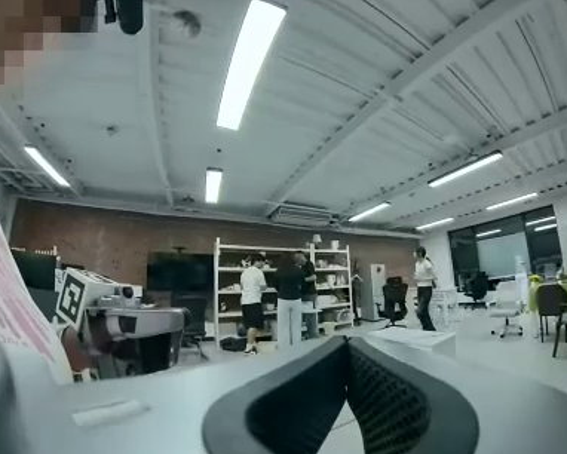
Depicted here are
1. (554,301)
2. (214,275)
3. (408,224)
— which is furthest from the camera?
(408,224)

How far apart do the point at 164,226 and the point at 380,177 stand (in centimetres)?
441.7

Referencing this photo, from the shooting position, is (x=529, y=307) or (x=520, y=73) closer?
(x=520, y=73)

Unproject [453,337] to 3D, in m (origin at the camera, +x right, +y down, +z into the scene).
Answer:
(1.754, 1.238, 1.812)

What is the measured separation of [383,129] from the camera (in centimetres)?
241.8

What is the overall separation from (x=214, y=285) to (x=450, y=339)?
157.44 inches

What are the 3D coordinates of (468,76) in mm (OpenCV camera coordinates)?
(1628, -1475, 1401)

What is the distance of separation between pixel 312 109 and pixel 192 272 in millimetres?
3654

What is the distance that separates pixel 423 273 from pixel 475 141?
2197 millimetres

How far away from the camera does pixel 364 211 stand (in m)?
4.54

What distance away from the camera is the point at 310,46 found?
152.7cm

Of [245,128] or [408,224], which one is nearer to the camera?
[245,128]

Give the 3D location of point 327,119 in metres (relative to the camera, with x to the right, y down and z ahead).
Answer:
(0.447, -1.223, 2.379)

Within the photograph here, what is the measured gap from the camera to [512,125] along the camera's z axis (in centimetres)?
175.7

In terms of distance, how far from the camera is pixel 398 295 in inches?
145.96

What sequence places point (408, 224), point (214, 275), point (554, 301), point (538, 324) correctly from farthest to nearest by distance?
point (408, 224) > point (214, 275) > point (538, 324) > point (554, 301)

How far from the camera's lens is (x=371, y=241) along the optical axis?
5.77 meters

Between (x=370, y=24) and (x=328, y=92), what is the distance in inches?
31.10

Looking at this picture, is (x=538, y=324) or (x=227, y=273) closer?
(x=538, y=324)

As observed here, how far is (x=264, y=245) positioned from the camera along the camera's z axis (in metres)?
5.29

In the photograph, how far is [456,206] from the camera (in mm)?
4326

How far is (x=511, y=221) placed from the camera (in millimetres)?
3655

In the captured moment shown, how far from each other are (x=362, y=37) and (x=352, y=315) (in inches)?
203.70
